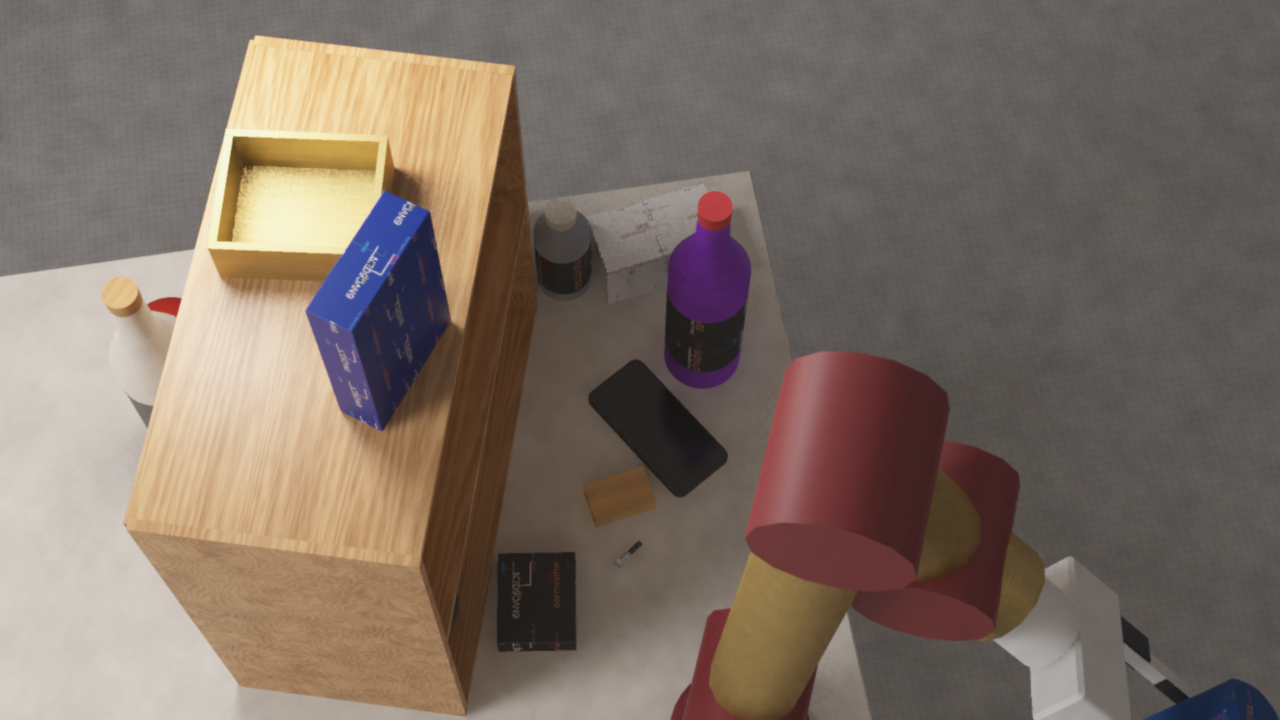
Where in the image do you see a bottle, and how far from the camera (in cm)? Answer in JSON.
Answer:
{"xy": [706, 298], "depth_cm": 167.8}

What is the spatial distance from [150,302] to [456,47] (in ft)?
4.187

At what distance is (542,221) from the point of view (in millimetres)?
1801

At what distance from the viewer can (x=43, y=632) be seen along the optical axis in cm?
174.3

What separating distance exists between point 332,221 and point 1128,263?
1.721 metres

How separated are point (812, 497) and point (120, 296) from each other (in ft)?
2.506

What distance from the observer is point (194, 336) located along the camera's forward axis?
4.571ft

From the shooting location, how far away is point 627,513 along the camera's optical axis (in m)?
1.784

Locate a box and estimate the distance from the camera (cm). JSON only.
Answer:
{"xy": [381, 310], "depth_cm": 124.3}

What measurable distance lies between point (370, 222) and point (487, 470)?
23.49 inches

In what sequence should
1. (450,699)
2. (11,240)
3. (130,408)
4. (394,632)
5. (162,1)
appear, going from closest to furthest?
(394,632) → (450,699) → (130,408) → (11,240) → (162,1)

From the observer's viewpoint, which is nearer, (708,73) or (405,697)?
(405,697)

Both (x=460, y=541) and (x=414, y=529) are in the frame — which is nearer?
(x=414, y=529)

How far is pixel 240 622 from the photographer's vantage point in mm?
1518

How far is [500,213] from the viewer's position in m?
1.681

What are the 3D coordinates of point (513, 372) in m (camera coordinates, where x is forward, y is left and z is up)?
(1.849, 0.125, -0.012)

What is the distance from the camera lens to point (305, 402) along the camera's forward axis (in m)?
1.372

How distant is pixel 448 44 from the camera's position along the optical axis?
300.2 cm

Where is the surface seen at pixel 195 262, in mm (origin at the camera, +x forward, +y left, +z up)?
(1419, 338, 74)
